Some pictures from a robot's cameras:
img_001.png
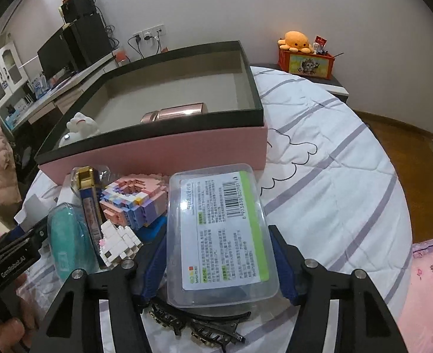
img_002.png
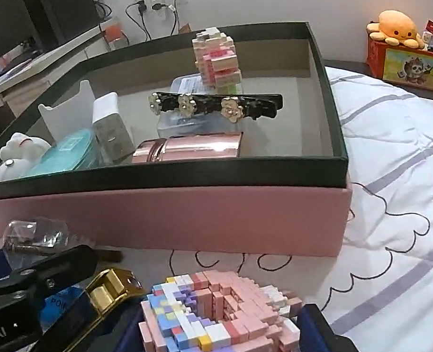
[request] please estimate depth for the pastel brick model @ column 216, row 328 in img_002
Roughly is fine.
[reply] Around 8 centimetres.
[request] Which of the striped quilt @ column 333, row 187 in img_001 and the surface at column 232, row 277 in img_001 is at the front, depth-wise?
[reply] The surface at column 232, row 277 in img_001 is in front.
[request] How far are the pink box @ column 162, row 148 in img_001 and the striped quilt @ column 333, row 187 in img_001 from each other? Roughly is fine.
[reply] Just about 14 centimetres.
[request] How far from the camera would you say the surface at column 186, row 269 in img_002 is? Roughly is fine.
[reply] Around 14 centimetres.
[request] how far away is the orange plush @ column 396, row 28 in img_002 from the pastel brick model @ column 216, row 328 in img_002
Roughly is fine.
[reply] Roughly 108 centimetres.
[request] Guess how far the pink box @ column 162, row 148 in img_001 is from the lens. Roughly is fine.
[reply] 14 centimetres, roughly.
